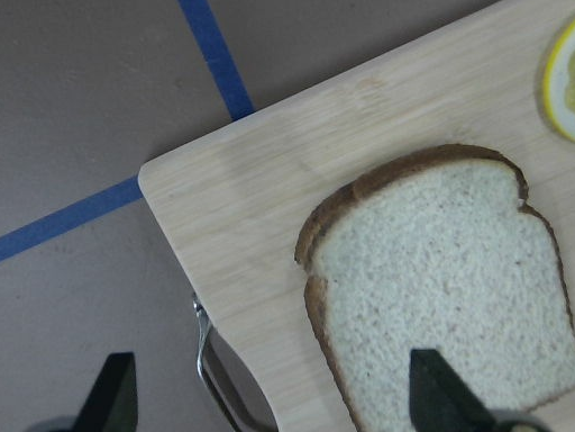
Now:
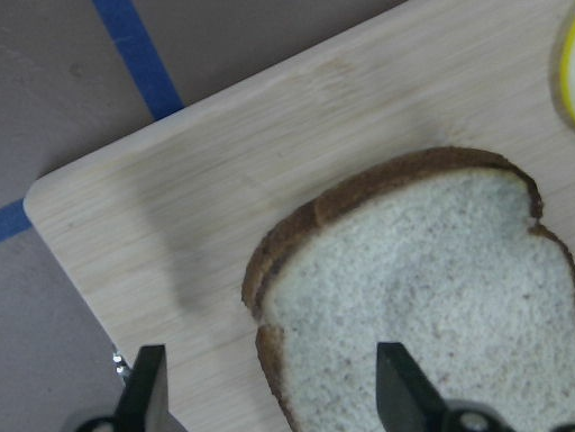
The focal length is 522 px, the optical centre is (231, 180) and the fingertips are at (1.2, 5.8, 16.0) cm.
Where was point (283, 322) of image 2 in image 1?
[327, 274]
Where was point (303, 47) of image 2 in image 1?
[346, 68]
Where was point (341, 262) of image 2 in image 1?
[373, 229]
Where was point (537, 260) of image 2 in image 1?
[525, 233]
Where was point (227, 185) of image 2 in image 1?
[287, 169]
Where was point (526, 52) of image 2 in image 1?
[516, 73]
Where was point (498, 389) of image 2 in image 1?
[497, 341]
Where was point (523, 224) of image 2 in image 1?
[514, 204]
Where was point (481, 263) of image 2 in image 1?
[481, 234]
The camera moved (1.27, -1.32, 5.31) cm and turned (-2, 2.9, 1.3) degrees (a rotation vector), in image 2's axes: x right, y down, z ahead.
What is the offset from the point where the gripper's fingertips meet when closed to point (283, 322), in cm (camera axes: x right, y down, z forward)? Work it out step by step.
In image 1: (327, 274)
Lens distortion: small
Without the rotation = (327, 274) rotated by (2, -2.9, -1.3) degrees = (301, 253)
Shift in y = 253 - 322 = -69 px
Pixels from centre = 253 - 180 = 73 px
Depth = (focal length * move down - pixels from centre * move ahead) / shift = (522 * (-1.32) - 73 * 5.31) / (-69) = (-689.04 - 387.63) / (-69) = -1076.67 / (-69) = 15.6 cm
Right of the camera = (x - centre x) * depth / focal length = (283 - 231) * 15.6 / 522 = 1.6 cm
Down from the camera = (y - centre y) * depth / focal length = (322 - 180) * 15.6 / 522 = 4.2 cm
Offset = (right, down, depth) - fingertips = (1.6, 4.2, 15.6) - (1.2, 5.8, 16.0) = (0.4, -1.6, -0.4) cm
If I closed now, would that point be between the fingertips? maybe
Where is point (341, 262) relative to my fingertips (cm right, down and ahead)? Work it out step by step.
In image 1: (373, 229)
Lens distortion: small
Without the rotation = (373, 229) rotated by (2, -2.9, -1.3) degrees = (346, 207)
Shift in y = 207 - 262 = -55 px
Pixels from centre = 207 - 180 = 27 px
Depth = (focal length * move down - pixels from centre * move ahead) / shift = (522 * (-1.32) - 27 * 5.31) / (-55) = (-689.04 - 143.37) / (-55) = -832.41 / (-55) = 15.1 cm
Right of the camera = (x - centre x) * depth / focal length = (341 - 231) * 15.1 / 522 = 3.2 cm
Down from the camera = (y - centre y) * depth / focal length = (262 - 180) * 15.1 / 522 = 2.4 cm
Offset = (right, down, depth) - fingertips = (3.2, 2.4, 15.1) - (1.2, 5.8, 16.0) = (2.0, -3.4, -0.9) cm
If I closed now, would that point be between the fingertips? no
